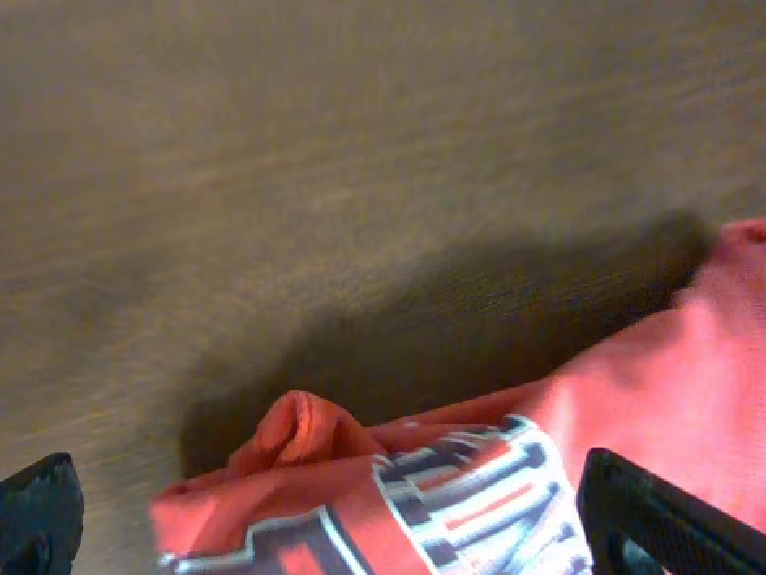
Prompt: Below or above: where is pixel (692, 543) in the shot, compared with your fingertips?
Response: below

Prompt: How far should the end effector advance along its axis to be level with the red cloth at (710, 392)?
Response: 0.07 m

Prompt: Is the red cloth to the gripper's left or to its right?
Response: right

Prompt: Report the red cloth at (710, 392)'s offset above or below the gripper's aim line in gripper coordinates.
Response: down: 0.03 m

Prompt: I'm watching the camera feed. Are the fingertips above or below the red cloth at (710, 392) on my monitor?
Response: below

